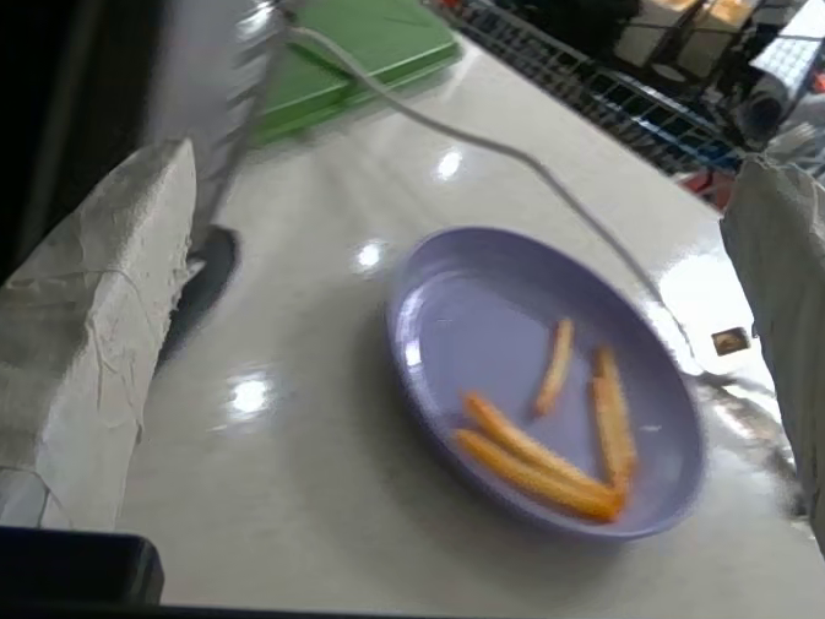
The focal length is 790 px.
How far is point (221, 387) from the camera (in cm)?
37.2
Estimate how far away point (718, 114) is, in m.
1.008
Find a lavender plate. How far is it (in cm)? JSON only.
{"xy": [489, 284], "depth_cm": 49.5}
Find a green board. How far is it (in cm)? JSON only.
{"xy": [364, 12], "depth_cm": 62.1}
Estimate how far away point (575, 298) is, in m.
0.499
